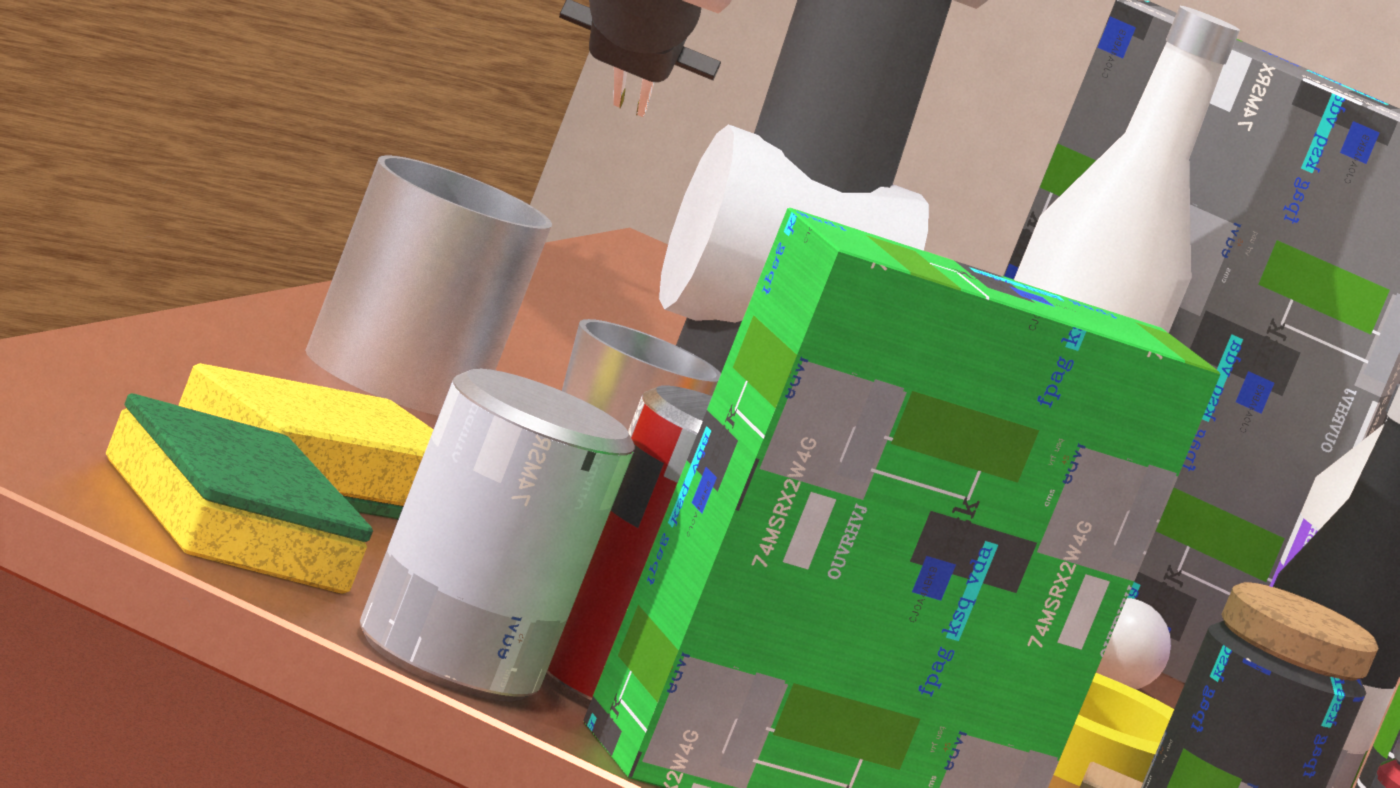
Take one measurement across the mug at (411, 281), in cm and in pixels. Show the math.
Actual span ~ 8.6 cm
Edge pixels: (342, 255), (514, 321)
Span in pixels = sqrt((514 - 342)**2 + (321 - 255)**2) = 184 px
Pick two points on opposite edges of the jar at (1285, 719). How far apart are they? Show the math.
Actual span ~ 6.5 cm
Edge pixels: (1187, 677), (1344, 744)
Span in pixels = sqrt((1344 - 1187)**2 + (744 - 677)**2) = 171 px
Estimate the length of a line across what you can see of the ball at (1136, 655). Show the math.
Actual span ~ 3.7 cm
Edge pixels: (1124, 684), (1155, 611)
Span in pixels = sqrt((1155 - 1124)**2 + (684 - 611)**2) = 79 px
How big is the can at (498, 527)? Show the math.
Actual span ~ 12.4 cm
Edge pixels: (438, 683), (554, 388)
Span in pixels = sqrt((554 - 438)**2 + (683 - 388)**2) = 317 px
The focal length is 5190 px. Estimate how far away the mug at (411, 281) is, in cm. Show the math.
Distance from the camera = focal length * actual span / span in pixels = 5190 * 8.6 / 184 = 242.6 cm
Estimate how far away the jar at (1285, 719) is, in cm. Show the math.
Distance from the camera = focal length * actual span / span in pixels = 5190 * 6.5 / 171 = 197.3 cm
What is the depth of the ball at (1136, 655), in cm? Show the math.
Distance from the camera = focal length * actual span / span in pixels = 5190 * 3.7 / 79 = 243.1 cm
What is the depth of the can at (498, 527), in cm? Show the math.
Distance from the camera = focal length * actual span / span in pixels = 5190 * 12.4 / 317 = 203.0 cm
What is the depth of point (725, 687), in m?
1.944
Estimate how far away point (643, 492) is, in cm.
200.4
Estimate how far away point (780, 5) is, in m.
5.815
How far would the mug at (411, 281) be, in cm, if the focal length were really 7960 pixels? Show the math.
Distance from the camera = focal length * actual span / span in pixels = 7960 * 8.6 / 184 = 372.0 cm
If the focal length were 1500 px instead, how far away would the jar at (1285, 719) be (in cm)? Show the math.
Distance from the camera = focal length * actual span / span in pixels = 1500 * 6.5 / 171 = 57.0 cm
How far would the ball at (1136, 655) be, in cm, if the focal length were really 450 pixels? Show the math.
Distance from the camera = focal length * actual span / span in pixels = 450 * 3.7 / 79 = 21.1 cm
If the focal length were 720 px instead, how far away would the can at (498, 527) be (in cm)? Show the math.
Distance from the camera = focal length * actual span / span in pixels = 720 * 12.4 / 317 = 28.2 cm
